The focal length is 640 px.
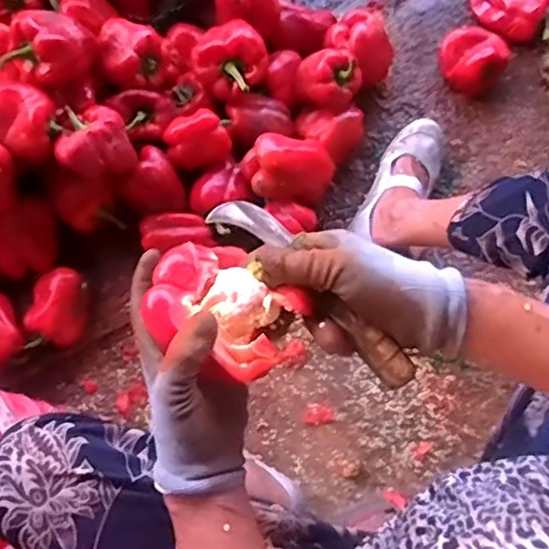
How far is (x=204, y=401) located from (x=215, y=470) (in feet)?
0.157

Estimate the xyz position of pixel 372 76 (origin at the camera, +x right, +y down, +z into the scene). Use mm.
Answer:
(156, -315, 1018)

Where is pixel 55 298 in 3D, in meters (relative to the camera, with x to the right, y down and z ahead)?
(-0.300, 0.033, 0.873)

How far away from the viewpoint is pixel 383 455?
0.891m

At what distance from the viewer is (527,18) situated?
3.533 ft

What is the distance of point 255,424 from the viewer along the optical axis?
0.912 meters

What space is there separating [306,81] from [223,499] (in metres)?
0.688

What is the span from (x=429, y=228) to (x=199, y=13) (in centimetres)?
55.0

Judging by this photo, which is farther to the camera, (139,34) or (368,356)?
(139,34)

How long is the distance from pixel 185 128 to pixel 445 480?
0.596m

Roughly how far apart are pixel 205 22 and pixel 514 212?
640 millimetres

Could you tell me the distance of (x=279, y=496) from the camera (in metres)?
0.795

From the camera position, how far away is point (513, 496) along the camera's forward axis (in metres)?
0.473

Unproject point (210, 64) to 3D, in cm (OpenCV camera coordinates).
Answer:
(-9.2, -30.0, 91.8)

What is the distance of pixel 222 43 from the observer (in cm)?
90.1

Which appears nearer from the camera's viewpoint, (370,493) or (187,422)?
(187,422)

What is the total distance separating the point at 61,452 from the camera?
0.482 m

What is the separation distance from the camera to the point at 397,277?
1.348 ft

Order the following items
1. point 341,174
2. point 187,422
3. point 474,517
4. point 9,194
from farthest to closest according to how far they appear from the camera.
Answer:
point 341,174 > point 9,194 > point 474,517 > point 187,422

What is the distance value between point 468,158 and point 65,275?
0.658m

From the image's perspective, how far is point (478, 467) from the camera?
560 millimetres

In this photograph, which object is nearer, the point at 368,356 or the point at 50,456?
the point at 368,356

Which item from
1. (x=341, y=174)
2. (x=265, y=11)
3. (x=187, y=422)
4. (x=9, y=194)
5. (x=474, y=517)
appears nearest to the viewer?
(x=187, y=422)
